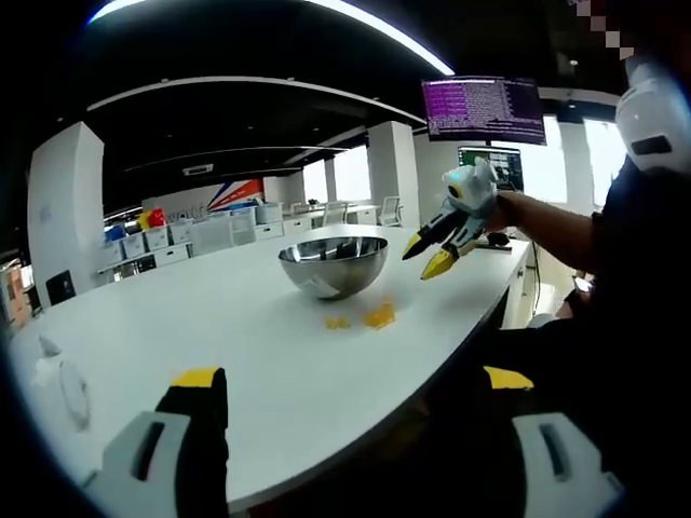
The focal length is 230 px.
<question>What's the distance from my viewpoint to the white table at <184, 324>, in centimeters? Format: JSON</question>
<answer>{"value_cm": 32.8}</answer>
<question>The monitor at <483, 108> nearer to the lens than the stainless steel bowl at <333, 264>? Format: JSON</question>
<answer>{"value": false}</answer>
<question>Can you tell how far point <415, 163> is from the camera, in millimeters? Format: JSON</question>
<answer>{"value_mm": 4665}</answer>
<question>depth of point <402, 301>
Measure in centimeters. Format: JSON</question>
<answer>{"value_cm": 37.5}</answer>
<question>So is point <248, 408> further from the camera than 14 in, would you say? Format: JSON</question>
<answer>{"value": false}</answer>
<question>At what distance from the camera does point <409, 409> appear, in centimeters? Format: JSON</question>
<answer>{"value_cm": 18.8}</answer>
